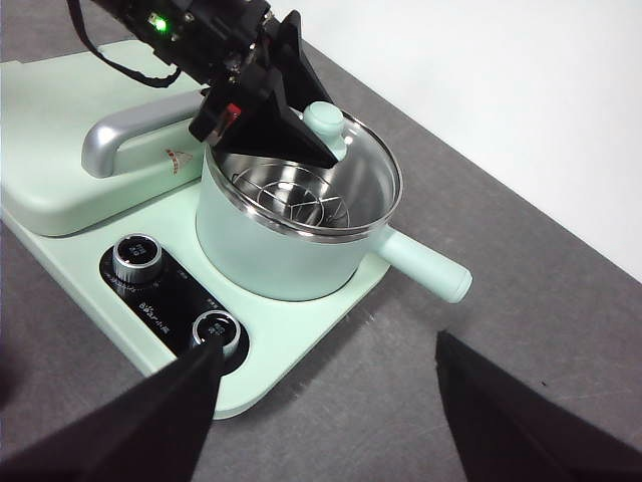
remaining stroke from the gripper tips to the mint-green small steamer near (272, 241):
18.9 cm
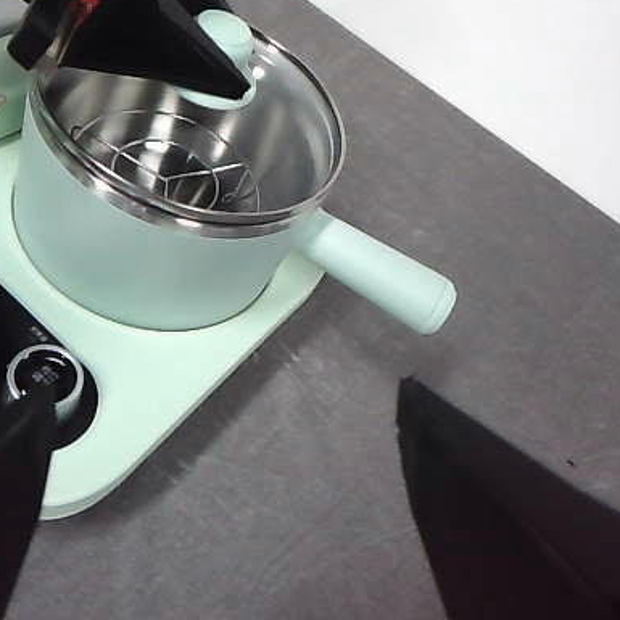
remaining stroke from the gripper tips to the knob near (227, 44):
22.2 cm
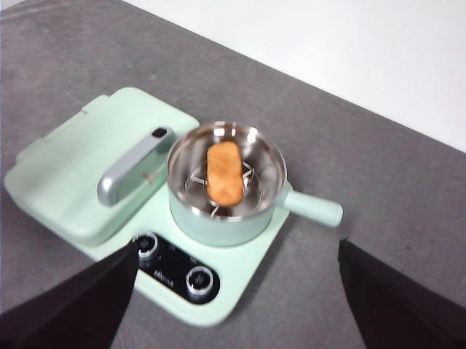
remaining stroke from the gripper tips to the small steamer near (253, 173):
34.0 cm
